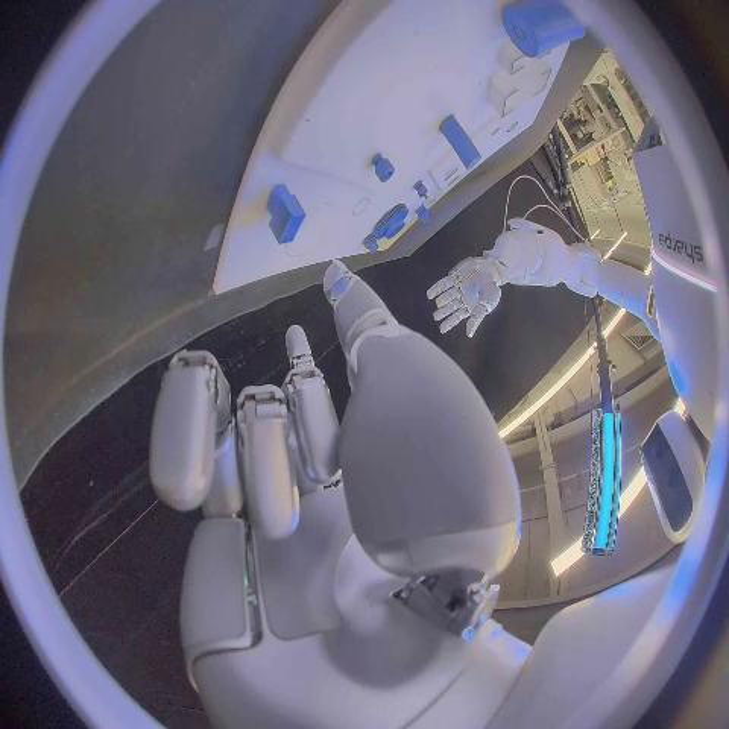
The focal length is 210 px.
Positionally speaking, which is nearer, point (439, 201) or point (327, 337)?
point (439, 201)

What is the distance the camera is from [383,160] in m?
0.115

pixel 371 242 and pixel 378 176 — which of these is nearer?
pixel 378 176

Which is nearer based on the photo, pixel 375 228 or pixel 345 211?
pixel 345 211

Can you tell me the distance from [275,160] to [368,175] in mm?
77

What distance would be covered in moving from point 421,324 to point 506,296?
1.731ft

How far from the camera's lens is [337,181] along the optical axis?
13.7cm

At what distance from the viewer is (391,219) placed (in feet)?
0.841

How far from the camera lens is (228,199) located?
90 millimetres

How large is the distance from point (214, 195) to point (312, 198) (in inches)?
2.99

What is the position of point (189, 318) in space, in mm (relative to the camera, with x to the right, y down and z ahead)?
(-154, -34, 148)

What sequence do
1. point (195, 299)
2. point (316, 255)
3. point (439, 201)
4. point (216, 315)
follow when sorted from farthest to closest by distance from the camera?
point (439, 201), point (316, 255), point (216, 315), point (195, 299)

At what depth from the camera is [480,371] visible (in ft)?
3.681

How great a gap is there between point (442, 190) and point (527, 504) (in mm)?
3267

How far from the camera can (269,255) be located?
0.167 meters

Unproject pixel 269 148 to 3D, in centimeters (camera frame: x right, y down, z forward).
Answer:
(-4.5, -8.8, 7.6)

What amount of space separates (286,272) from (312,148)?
157 millimetres

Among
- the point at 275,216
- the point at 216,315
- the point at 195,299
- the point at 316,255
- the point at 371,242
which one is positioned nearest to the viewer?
the point at 275,216

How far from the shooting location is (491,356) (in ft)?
3.553

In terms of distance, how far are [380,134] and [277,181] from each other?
0.069 meters

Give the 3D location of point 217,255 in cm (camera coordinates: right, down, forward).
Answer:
(-10.3, -6.4, 12.2)

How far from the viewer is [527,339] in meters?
1.016

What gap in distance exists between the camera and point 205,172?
0.065 meters
